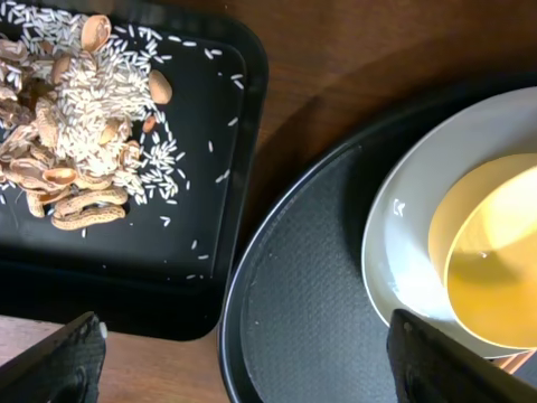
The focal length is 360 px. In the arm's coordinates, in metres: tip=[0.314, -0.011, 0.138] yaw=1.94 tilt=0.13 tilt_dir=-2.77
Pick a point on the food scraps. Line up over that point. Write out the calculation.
Food scraps: at (58, 124)
Going straight down, the gripper lands at: (248, 193)
Error right in the picture ≈ -0.106 m
Error up in the picture ≈ 0.038 m
Picture right, in the arm's axes = (cos(yaw), sin(yaw)) = (cos(1.94), sin(1.94)) = (-0.361, 0.933)
Picture up, in the arm's axes = (-sin(yaw), cos(yaw)) = (-0.933, -0.361)
Move = error right × picture right + error up × picture up = -0.106 × (-0.361, 0.933) + 0.038 × (-0.933, -0.361) = (0.003, -0.113) m
Target = tip + move = (0.314, -0.011) + (0.003, -0.113) = (0.317, -0.124) m
Length of the move = √(0.003² + (-0.113)²) = 0.113 m
Lined up already (within 0.02 m)? 0.113 ≥ 0.02, so no
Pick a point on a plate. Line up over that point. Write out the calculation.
Plate: at (394, 224)
Going straight down, the gripper lands at: (248, 193)
Error right in the picture ≈ 0.097 m
Error up in the picture ≈ -0.028 m
Picture right, in the arm's axes = (cos(yaw), sin(yaw)) = (cos(1.94), sin(1.94)) = (-0.361, 0.933)
Picture up, in the arm's axes = (-sin(yaw), cos(yaw)) = (-0.933, -0.361)
Move = error right × picture right + error up × picture up = 0.097 × (-0.361, 0.933) + (-0.028) × (-0.933, -0.361) = (-0.009, 0.101) m
Target = tip + move = (0.314, -0.011) + (-0.009, 0.101) = (0.305, 0.090) m
Length of the move = √((-0.009)² + 0.101²) = 0.101 m
Lined up already (within 0.02 m)? 0.101 ≥ 0.02, so no
